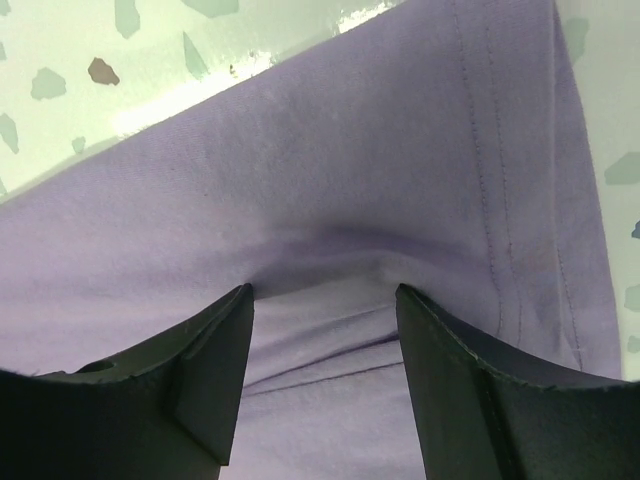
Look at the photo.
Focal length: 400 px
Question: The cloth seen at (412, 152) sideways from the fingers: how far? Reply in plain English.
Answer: Just about 2.7 cm right.

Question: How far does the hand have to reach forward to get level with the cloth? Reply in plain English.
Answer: 1.7 cm more.

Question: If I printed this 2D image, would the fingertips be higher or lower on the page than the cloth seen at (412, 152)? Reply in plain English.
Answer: In the 2D image, the fingertips appear lower than the cloth seen at (412, 152).

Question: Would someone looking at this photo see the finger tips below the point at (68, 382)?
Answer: No.

